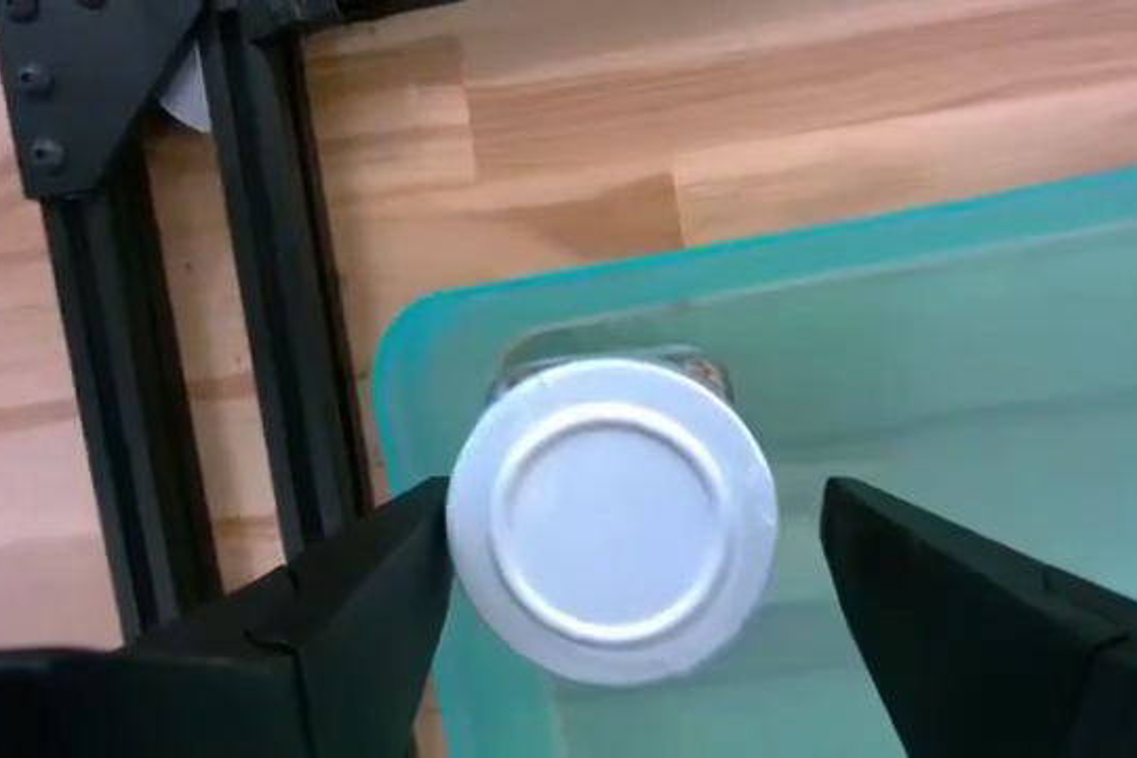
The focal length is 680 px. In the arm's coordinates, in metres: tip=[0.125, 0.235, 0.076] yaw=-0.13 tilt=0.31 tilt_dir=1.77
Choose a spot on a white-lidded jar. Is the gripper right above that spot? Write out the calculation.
White-lidded jar: pixel (609, 519)
Where the gripper would land: (646, 504)
Gap right in the image ≈ -0.004 m
Gap up in the image ≈ 0.002 m
Image right, in the arm's axes = (cos(yaw), sin(yaw)) = (cos(-0.13), sin(-0.13)) = (0.992, -0.130)
Image up, in the arm's axes = (-sin(yaw), cos(yaw)) = (0.130, 0.992)
Move = gap right * image right + gap up * image up = -0.004 * (0.992, -0.130) + 0.002 * (0.130, 0.992) = (-0.004, 0.003) m
New position = tip + move = (0.125, 0.235) + (-0.004, 0.003) = (0.121, 0.238) m
Length of the move = sqrt((-0.004)^2 + 0.003^2) = 0.005 m
Lined up (within 0.02 m)? 0.005 < 0.02, so yes
